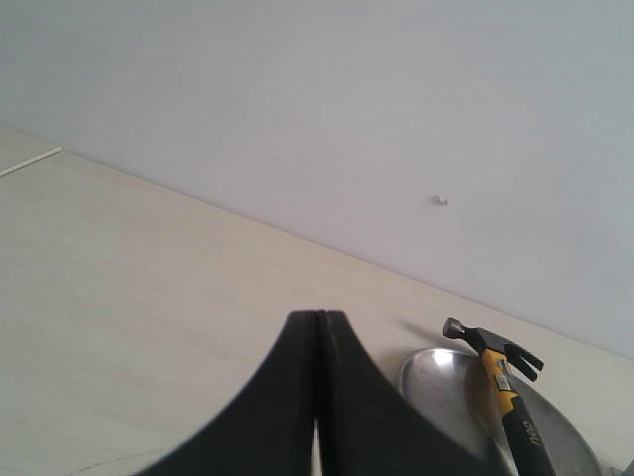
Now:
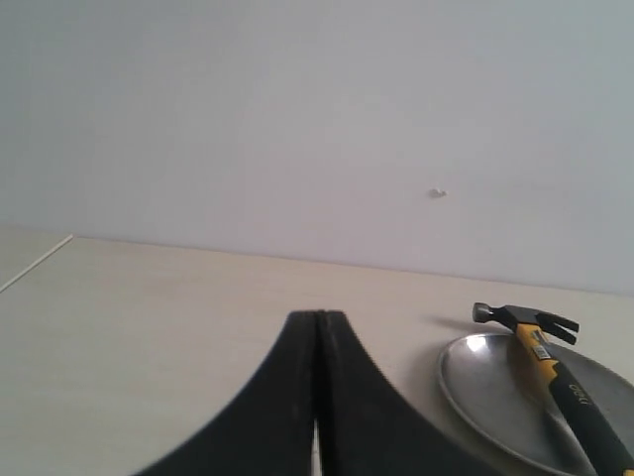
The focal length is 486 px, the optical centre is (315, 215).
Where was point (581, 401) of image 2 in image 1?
[531, 440]
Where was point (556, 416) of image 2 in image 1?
[501, 447]
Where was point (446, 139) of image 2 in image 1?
[463, 150]
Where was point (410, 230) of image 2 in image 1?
[403, 230]
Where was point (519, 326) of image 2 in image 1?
[486, 351]
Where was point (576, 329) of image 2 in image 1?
[539, 368]
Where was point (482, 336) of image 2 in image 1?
[450, 352]
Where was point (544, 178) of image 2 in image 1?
[547, 214]
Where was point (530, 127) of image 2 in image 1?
[548, 159]
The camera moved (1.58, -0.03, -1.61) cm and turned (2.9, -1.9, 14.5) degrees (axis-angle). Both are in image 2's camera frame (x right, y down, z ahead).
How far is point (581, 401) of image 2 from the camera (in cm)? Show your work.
Same point in image 1: (531, 440)
Lens distortion: small
With the camera's turn undone = (531, 440) rotated by (-2.9, 1.9, -14.5) degrees = (611, 408)
Disparity in x = 611 - 581 = 30 px
Pixels from centre = 611 - 315 = 296 px
Depth = (focal length × move right - pixels from centre × move ahead) / disparity = (486 × 1.58 - 296 × (-1.61)) / 30 = (767.88 - (-476.56)) / 30 = 1244.44 / 30 = 41.5 cm
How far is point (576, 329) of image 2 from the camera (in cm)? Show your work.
Same point in image 1: (539, 368)
Lens distortion: small
With the camera's turn undone = (539, 368) rotated by (-2.9, 1.9, -14.5) degrees = (598, 333)
Disparity in x = 598 - 576 = 22 px
Pixels from centre = 598 - 315 = 283 px
Depth = (focal length × move right - pixels from centre × move ahead) / disparity = (486 × 1.58 - 283 × (-1.61)) / 22 = (767.88 - (-455.63)) / 22 = 1223.51 / 22 = 55.6 cm
